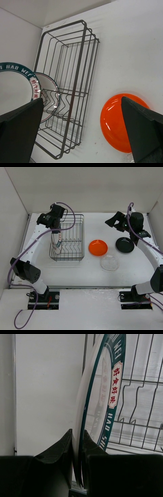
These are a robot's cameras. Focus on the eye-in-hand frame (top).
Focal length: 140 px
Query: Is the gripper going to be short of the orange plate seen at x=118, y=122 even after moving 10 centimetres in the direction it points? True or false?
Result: False
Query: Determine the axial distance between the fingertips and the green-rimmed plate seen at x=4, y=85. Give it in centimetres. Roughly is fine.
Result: About 18 centimetres
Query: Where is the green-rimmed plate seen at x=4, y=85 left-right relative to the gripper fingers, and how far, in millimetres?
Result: 250 millimetres left
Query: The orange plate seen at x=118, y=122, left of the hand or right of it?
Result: Right
